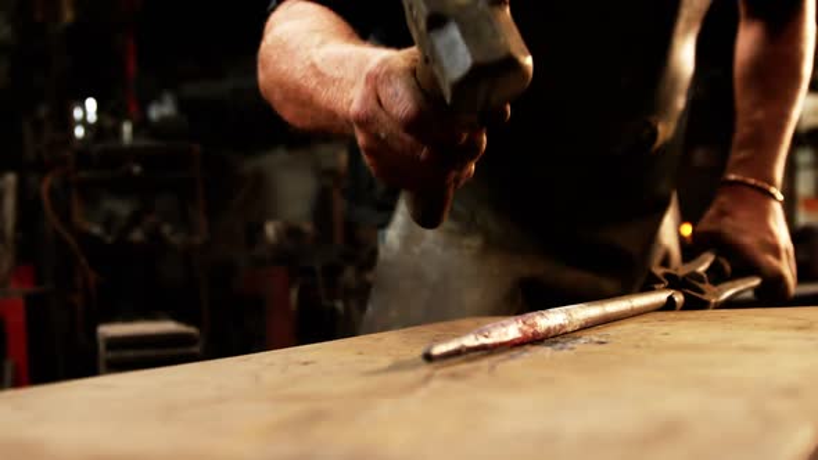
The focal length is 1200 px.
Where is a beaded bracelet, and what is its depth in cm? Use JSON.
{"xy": [754, 184], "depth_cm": 136.4}
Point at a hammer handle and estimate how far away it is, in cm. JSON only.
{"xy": [437, 196], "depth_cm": 91.2}
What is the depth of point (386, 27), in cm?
126.6
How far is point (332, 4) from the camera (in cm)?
120.8
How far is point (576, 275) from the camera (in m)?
1.28
